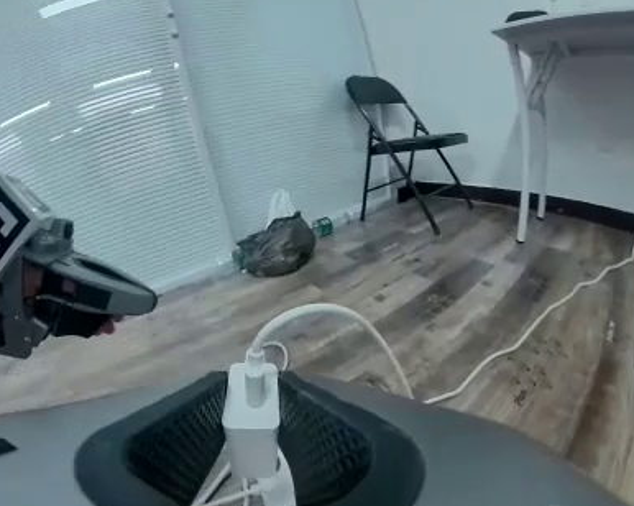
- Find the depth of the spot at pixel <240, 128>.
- Maybe 1.059 meters.
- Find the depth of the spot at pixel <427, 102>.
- Maybe 1.416 meters.
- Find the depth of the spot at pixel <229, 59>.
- Maybe 0.936 meters.
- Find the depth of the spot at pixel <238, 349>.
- Maybe 0.637 meters.
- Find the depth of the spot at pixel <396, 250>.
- Maybe 1.058 meters.
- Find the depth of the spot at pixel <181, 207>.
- Maybe 0.991 meters.
